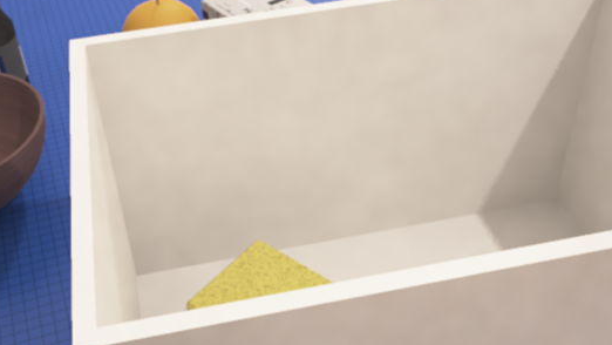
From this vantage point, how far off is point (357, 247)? 50.2cm
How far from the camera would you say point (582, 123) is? 48.6cm
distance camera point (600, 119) 46.5cm
